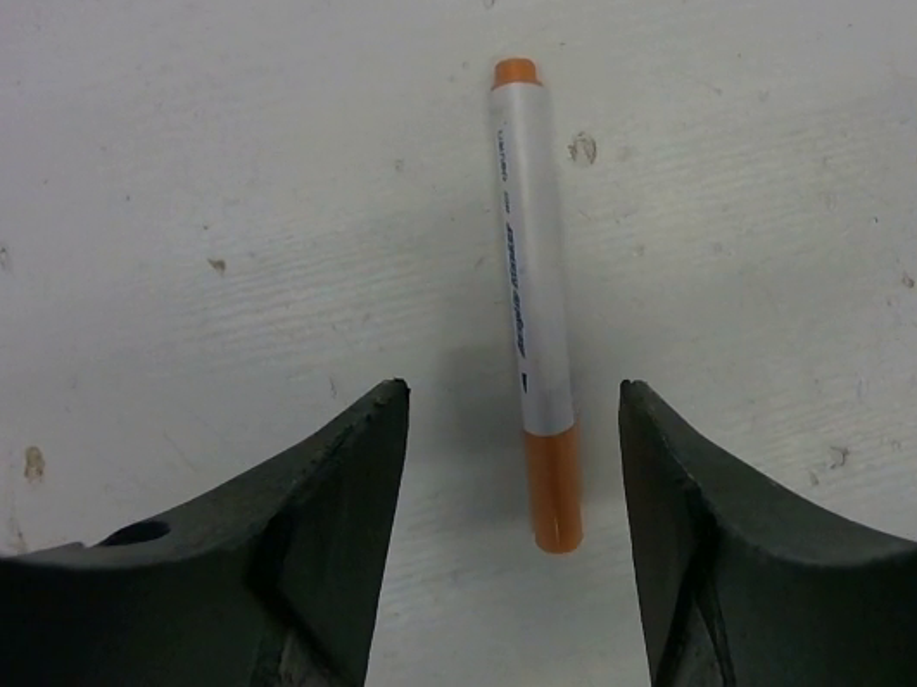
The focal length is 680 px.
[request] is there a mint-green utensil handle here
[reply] No.
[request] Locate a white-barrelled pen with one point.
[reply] [529, 275]
